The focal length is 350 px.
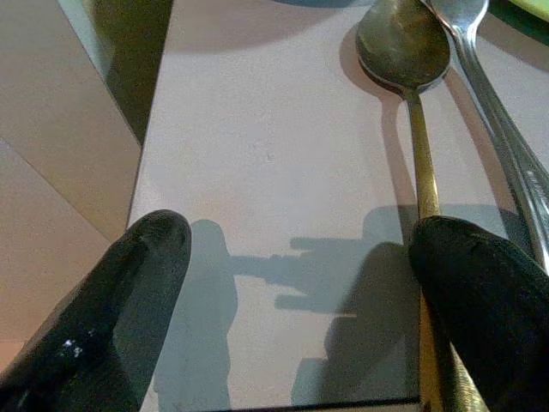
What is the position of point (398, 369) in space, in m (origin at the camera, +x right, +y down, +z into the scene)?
(0.032, 0.044, 0.089)

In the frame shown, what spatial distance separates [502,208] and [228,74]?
0.111 m

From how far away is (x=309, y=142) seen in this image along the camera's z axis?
12.5 cm

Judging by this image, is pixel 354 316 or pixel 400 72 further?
pixel 400 72

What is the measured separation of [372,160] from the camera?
0.119 metres

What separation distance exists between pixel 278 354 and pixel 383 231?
1.91 inches

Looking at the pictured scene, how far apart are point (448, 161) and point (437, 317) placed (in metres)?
0.053

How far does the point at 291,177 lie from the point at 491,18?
112 millimetres

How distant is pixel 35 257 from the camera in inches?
15.20

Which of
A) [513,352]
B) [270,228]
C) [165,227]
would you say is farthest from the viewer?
[270,228]

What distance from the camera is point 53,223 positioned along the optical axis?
1.058ft

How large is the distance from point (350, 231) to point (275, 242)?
2.4 cm

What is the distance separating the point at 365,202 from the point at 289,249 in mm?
29

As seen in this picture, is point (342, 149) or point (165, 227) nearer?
point (165, 227)

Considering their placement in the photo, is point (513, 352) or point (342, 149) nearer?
point (513, 352)

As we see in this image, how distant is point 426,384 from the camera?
8.6 centimetres

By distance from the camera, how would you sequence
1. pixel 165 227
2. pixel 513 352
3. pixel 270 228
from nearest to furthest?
pixel 513 352 → pixel 165 227 → pixel 270 228

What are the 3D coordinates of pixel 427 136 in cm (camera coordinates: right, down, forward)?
(5.4, -2.3, 12.2)

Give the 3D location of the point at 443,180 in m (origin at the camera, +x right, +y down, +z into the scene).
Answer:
(0.056, -0.007, 0.114)

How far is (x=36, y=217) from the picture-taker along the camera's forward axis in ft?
1.029

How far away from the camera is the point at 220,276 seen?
10.5cm

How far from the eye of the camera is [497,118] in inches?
4.58

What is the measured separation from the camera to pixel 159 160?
12.5cm
